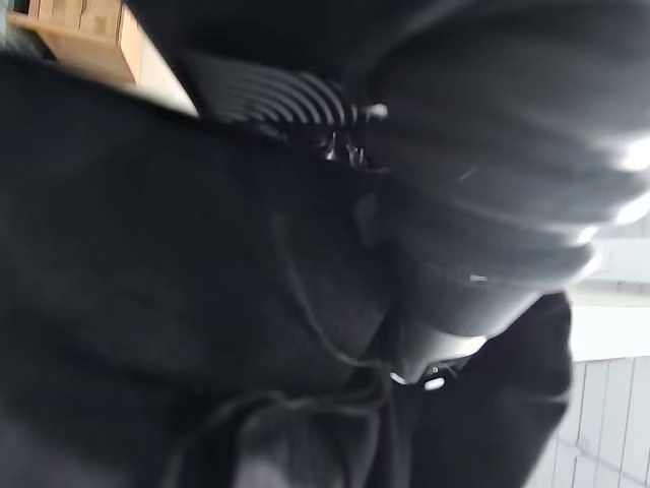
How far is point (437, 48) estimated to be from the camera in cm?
5.6

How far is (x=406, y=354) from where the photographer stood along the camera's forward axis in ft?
0.327

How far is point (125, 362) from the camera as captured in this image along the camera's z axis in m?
0.092

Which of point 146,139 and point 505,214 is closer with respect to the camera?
point 505,214

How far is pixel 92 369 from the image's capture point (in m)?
0.092

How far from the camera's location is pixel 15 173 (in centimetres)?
9.5

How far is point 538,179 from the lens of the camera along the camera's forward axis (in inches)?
2.50

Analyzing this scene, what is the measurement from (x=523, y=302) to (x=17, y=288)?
5.62 inches

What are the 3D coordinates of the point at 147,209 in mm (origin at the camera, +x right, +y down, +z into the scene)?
(-60, -14, 100)

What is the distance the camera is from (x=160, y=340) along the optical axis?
0.301 ft

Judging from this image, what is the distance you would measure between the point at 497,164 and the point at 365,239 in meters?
0.041

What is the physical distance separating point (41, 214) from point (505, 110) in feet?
0.424

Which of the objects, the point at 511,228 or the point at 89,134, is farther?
the point at 89,134

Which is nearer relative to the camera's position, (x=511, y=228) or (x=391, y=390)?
(x=511, y=228)

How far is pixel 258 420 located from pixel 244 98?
0.351ft

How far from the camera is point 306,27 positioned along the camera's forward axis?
2.77 inches

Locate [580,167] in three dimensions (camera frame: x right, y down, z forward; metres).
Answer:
(0.050, -0.017, 0.062)
